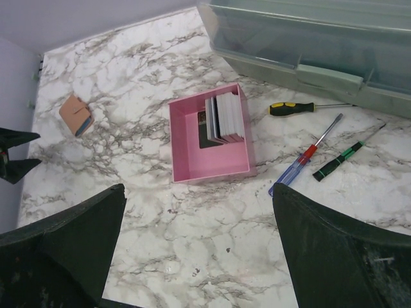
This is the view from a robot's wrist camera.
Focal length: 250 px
distance from fingertips to the credit cards at column 225, row 117 ... 34.6 cm
TCP-closest the grey-green toolbox at column 308, row 45 or the pink tray at column 208, row 168 ... the grey-green toolbox
